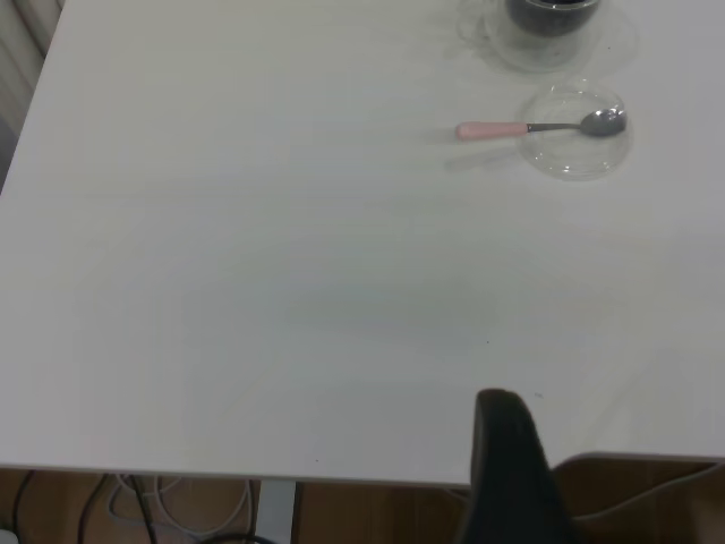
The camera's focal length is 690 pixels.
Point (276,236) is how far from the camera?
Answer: Around 20.7 inches.
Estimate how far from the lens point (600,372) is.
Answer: Around 18.5 inches.
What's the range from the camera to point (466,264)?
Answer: Around 20.0 inches.
